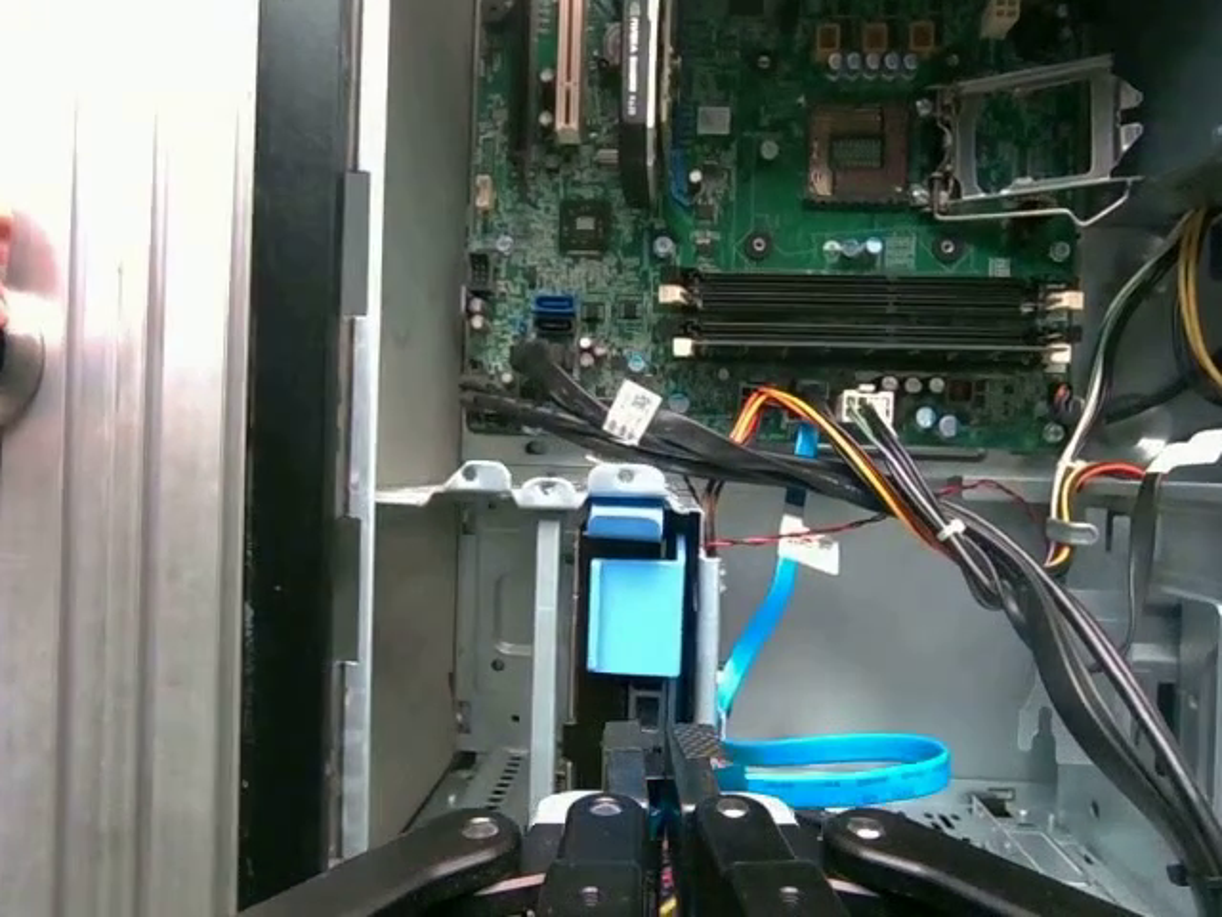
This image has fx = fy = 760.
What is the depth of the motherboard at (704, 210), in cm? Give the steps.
True size: about 24.4 cm
Edge pixels: (471, 198), (1079, 230)
Size in the image = sqrt((1079 - 471)^2 + (230 - 198)^2) = 609 px
Depth = focal length * true size / size in the image = 760 * 24.4 / 609 = 30.4 cm
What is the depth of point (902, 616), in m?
0.323
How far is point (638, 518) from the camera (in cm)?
16.7
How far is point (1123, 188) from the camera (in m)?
0.273
